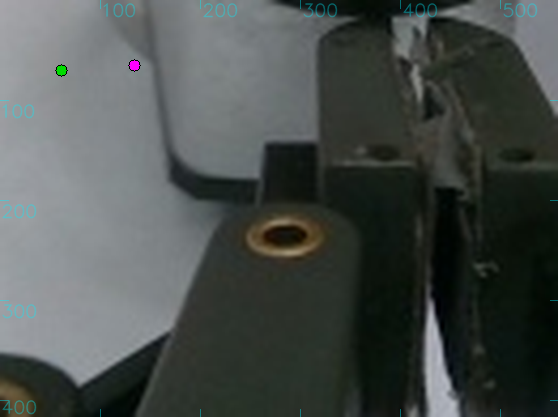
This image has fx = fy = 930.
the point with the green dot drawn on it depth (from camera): 15.9cm
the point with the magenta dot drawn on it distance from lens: 16.0cm
